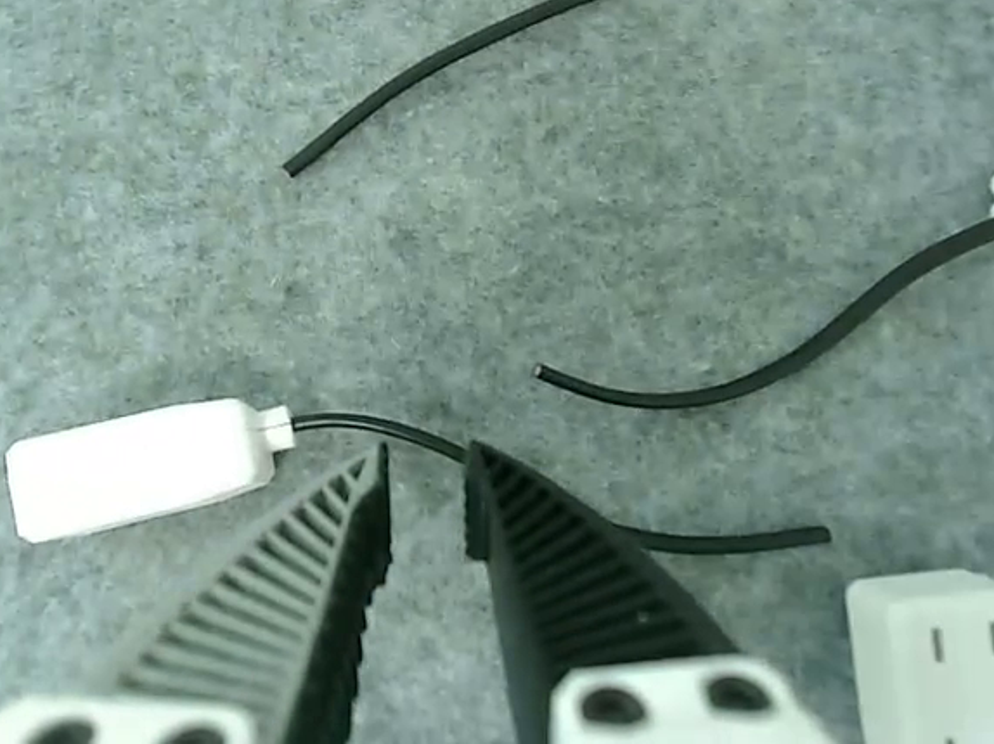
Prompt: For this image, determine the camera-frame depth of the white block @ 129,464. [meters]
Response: Estimated at 0.163 m.

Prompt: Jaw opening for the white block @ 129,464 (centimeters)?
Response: About 2.2 cm across.

